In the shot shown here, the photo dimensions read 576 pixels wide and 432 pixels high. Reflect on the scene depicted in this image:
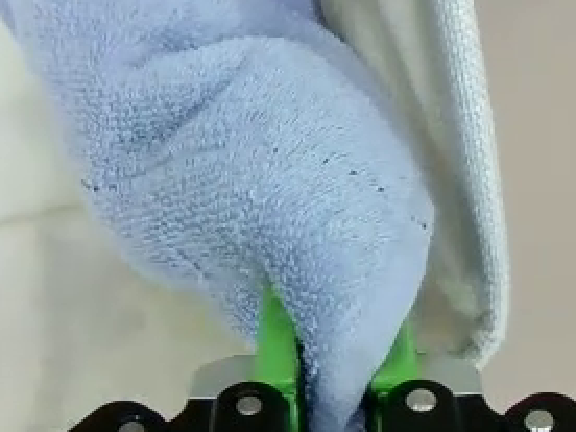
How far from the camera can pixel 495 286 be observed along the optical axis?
17.4cm

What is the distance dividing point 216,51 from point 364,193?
1.72 inches

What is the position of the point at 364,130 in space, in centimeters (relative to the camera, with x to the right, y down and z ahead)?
(1.5, -1.6, 14.5)

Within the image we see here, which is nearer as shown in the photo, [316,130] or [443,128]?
[316,130]

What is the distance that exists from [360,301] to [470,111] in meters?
0.050

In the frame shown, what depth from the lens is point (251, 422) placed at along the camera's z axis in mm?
107

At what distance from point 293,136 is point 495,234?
0.056 meters

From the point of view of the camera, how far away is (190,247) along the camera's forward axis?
0.492 ft

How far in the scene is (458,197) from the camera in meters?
0.171

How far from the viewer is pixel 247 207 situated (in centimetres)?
14.0

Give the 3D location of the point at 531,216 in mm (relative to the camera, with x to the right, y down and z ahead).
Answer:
(114, 2, 343)

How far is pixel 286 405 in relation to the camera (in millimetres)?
109

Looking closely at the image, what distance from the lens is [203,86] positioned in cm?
15.1

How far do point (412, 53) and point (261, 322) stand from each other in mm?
69

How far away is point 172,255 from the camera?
0.506 feet

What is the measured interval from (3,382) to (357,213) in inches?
6.16

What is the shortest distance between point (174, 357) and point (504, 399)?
0.238 m

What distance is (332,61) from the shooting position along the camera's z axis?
0.527 feet

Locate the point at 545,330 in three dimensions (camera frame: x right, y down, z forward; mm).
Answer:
(136, 64, 386)
